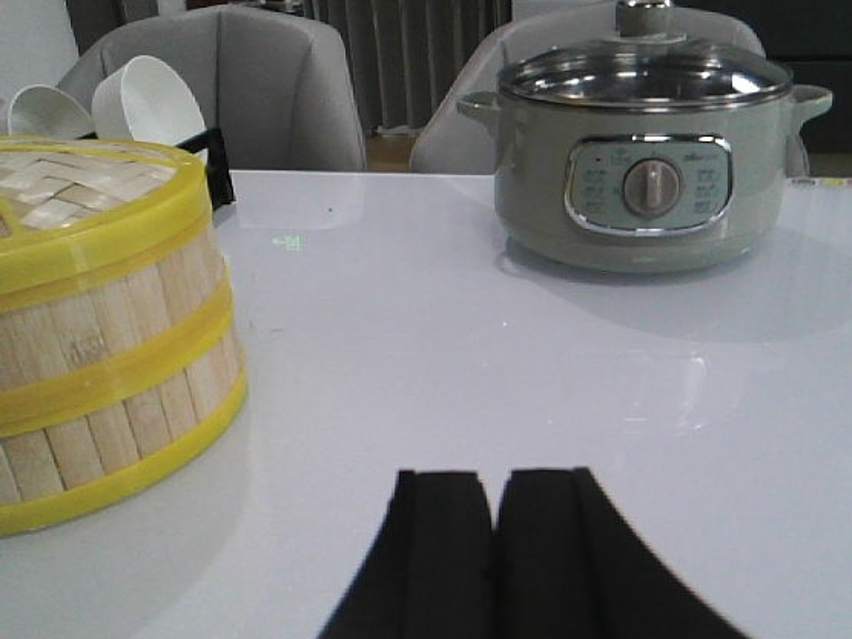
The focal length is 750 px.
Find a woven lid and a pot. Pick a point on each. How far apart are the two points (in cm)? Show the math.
Woven lid: pixel (86, 205), depth ≈ 35.2 cm
Pot: pixel (642, 139), depth ≈ 53.8 cm
Gap across the image ≈ 30.5 cm
Depth gap = 53.8 − 35.2 = 18.6 cm
Distance = √(gap across the image² + depth gap²) = √(30.5² + 18.6²) = 35.7 cm
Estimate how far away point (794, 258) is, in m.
0.644
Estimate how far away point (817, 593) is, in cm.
32.7
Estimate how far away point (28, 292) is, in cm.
32.4
